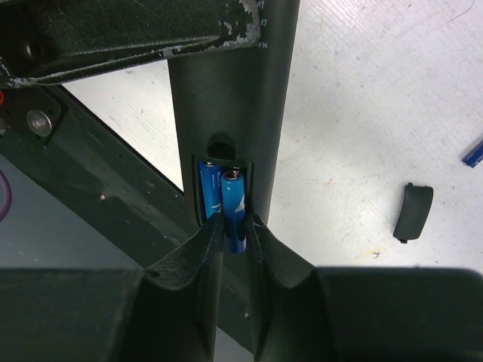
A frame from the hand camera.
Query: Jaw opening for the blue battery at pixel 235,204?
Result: roughly 11 mm
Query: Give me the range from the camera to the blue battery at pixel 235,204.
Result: roughly 138 mm
